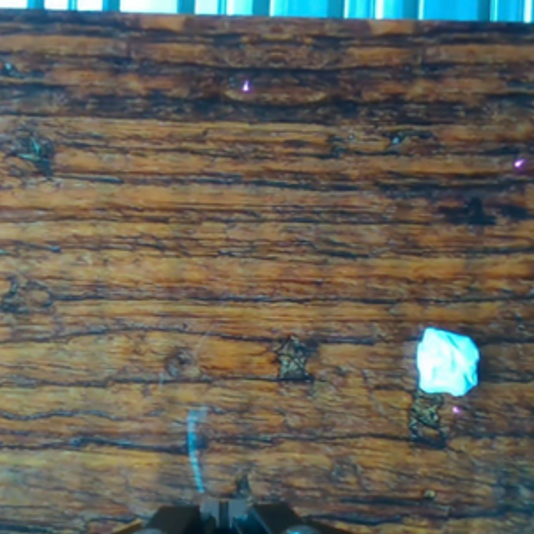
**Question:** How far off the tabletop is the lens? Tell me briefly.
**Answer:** The camera is at 428mm.

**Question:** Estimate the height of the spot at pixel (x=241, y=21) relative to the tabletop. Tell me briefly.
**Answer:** Its height is 0mm.

